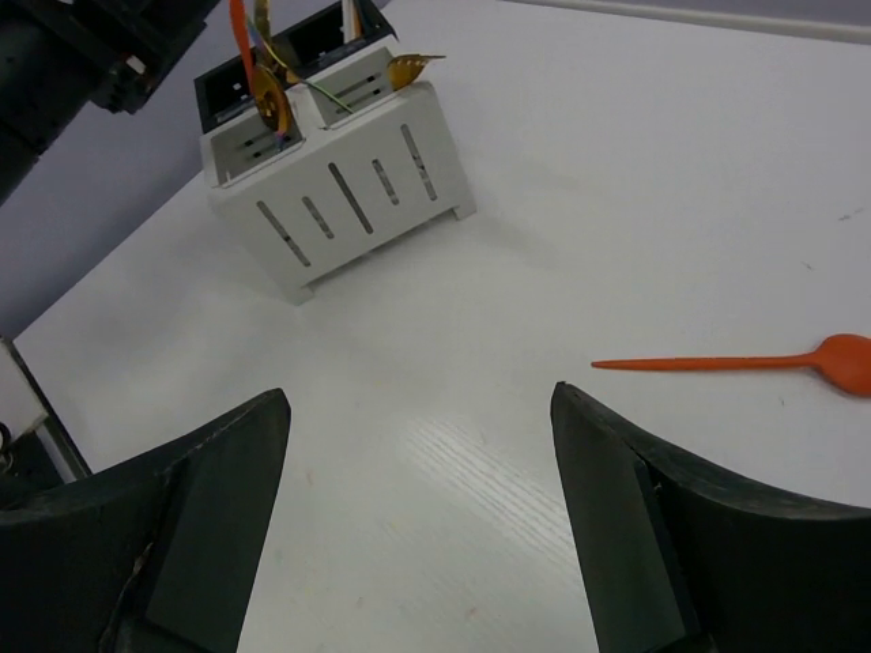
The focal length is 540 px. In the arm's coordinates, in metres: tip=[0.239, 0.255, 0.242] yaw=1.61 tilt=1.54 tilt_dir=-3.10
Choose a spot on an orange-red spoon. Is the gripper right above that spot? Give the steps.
Orange-red spoon: pixel (841, 359)
Going straight down, the gripper lands at: (542, 581)
Offset right in the picture ≈ 0.194 m
Offset up in the picture ≈ 0.103 m
Picture right, in the arm's axes = (cos(yaw), sin(yaw)) = (cos(1.61), sin(1.61)) = (-0.039, 0.999)
Picture up, in the arm's axes = (-sin(yaw), cos(yaw)) = (-0.999, -0.039)
Move = offset right × picture right + offset up × picture up = 0.194 × (-0.039, 0.999) + 0.103 × (-0.999, -0.039) = (-0.110, 0.190) m
Target = tip + move = (0.239, 0.255) + (-0.110, 0.190) = (0.129, 0.445) m
Distance to move = √((-0.110)² + 0.190²) = 0.220 m
Lined up (within 0.02 m)? 0.220 ≥ 0.02, so no
